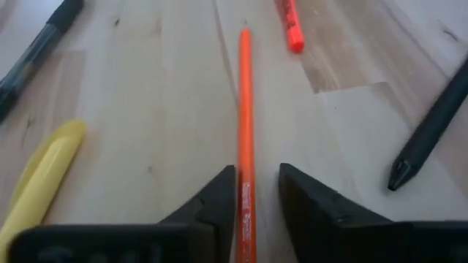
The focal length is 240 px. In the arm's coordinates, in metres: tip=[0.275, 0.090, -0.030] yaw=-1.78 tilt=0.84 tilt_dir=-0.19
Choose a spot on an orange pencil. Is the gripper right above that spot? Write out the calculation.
Orange pencil: at (245, 109)
Going straight down, the gripper lands at: (257, 173)
Error right in the picture ≈ -0.006 m
Error up in the picture ≈ 0.026 m
Picture right, in the arm's axes = (cos(yaw), sin(yaw)) = (cos(-1.78), sin(-1.78)) = (-0.208, -0.978)
Picture up, in the arm's axes = (-sin(yaw), cos(yaw)) = (0.978, -0.208)
Move = error right × picture right + error up × picture up = -0.006 × (-0.208, -0.978) + 0.026 × (0.978, -0.208) = (0.027, 0.000) m
Target = tip + move = (0.275, 0.090) + (0.027, 0.000) = (0.302, 0.090) m
Distance to move = √(0.027² + 0.000²) = 0.027 m
Lined up (within 0.02 m)? 0.027 ≥ 0.02, so no
